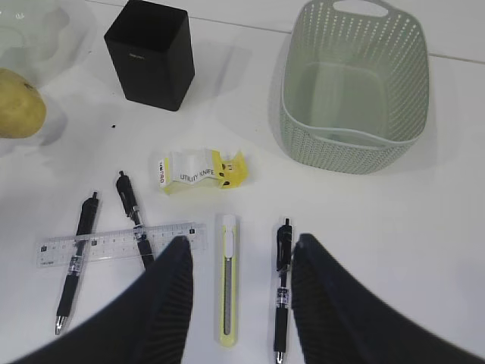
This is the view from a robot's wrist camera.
Input: is the green basket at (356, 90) on the gripper's right side
Output: yes
Input: How far from the camera would you say the green basket is? Answer in centimeters.
Output: 51.2 centimeters, roughly.
